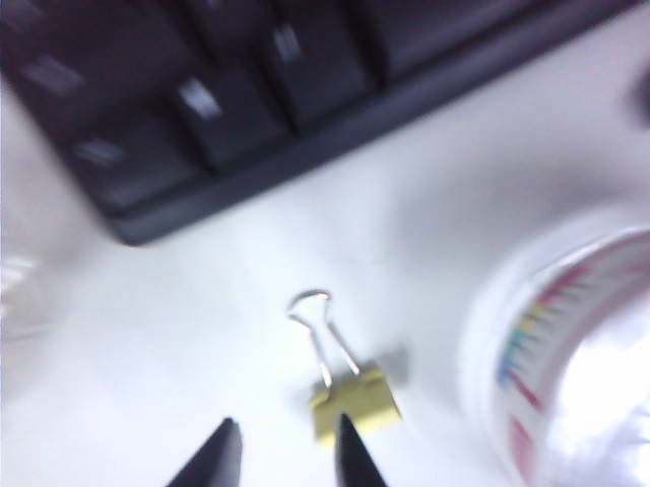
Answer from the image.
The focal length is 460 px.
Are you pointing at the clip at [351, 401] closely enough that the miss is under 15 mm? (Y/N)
N.
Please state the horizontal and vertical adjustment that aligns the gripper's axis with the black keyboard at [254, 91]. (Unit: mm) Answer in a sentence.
The alignment correction needed for the black keyboard at [254, 91] in the gripper frame is 10 mm left and 58 mm up.
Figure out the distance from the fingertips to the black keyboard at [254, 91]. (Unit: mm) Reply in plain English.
Straight-line range from the fingertips to the black keyboard at [254, 91]: 76 mm.
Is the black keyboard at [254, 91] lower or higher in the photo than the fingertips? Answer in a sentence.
In the photo, the black keyboard at [254, 91] appears higher than the fingertips.
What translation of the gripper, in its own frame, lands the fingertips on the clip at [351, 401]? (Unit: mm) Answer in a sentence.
Measured from the fingertips in gripper coordinates, the clip at [351, 401] lies 15 mm right, 33 mm down and 37 mm forward.
